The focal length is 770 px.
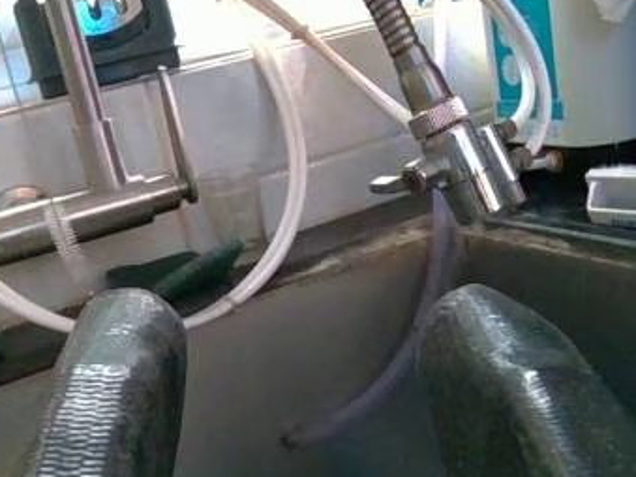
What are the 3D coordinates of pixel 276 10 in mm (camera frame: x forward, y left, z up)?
(406, 23, 122)

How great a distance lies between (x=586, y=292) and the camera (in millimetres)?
389

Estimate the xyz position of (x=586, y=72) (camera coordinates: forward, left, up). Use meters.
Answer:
(0.435, -0.148, 0.092)

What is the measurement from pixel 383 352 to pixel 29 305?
0.22 metres

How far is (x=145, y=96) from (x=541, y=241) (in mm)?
244

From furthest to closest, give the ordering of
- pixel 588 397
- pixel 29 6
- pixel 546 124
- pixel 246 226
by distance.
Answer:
1. pixel 246 226
2. pixel 29 6
3. pixel 546 124
4. pixel 588 397

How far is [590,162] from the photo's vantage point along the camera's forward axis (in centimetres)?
46.2

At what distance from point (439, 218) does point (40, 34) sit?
0.853 feet

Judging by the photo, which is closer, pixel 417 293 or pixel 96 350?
pixel 96 350

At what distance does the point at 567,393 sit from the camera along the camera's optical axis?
71 millimetres

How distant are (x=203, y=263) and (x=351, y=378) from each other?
12.7 centimetres

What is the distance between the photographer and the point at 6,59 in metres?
0.42

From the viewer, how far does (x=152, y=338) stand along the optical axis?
0.09 meters

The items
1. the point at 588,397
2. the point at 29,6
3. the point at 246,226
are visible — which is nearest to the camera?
the point at 588,397

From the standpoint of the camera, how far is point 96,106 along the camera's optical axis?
1.321 feet

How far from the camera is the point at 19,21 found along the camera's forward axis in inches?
16.02

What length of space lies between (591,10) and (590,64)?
1.15 inches

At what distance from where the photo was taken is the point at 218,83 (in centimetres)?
47.2

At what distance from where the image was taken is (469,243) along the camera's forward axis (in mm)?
456

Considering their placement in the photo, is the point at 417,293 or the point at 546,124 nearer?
the point at 546,124

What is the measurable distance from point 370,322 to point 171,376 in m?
0.39

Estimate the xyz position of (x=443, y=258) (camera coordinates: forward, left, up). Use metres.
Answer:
(0.472, -0.077, -0.013)
